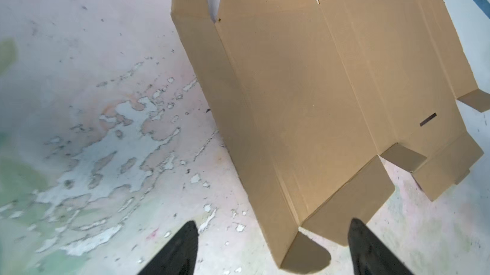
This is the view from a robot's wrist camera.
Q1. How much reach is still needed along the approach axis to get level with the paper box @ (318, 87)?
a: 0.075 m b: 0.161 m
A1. b

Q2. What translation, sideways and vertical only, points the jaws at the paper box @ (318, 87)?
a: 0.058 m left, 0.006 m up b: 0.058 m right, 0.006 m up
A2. b

